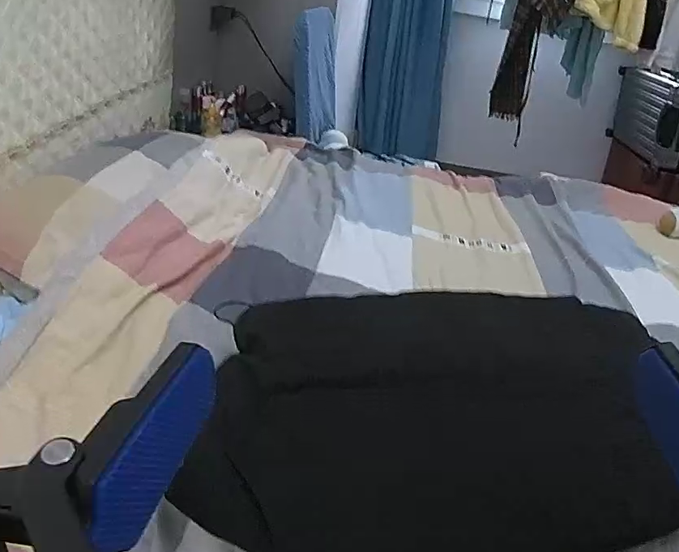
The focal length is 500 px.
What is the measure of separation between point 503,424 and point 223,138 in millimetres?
912

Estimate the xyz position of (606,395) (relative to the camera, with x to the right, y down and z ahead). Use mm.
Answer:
(242, 120, 410)

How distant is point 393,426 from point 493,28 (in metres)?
2.31

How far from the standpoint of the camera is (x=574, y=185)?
45.80 inches

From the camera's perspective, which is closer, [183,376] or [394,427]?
[183,376]

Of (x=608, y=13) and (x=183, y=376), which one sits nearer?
(x=183, y=376)

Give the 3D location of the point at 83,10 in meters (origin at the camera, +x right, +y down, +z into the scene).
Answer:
(-0.578, -0.528, 0.858)

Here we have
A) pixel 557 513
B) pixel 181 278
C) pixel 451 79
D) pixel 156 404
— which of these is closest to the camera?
pixel 156 404

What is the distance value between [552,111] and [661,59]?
89.9 cm

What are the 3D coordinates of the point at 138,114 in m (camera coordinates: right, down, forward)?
(-0.539, -0.395, 1.180)

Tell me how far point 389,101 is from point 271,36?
2.970ft

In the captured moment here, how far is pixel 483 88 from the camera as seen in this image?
7.639ft

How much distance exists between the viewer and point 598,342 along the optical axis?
47.7 cm

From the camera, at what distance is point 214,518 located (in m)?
0.35

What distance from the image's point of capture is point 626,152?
2120 mm

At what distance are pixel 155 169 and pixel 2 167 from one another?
0.31m

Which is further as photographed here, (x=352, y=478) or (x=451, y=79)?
(x=451, y=79)

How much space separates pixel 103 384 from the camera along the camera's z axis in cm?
55.6

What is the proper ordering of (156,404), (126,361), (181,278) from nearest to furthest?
1. (156,404)
2. (126,361)
3. (181,278)

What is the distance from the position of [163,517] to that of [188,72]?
1400mm

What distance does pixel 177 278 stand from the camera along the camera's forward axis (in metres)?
0.76

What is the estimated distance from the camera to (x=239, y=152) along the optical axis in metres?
1.08

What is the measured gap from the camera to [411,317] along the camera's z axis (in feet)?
1.64
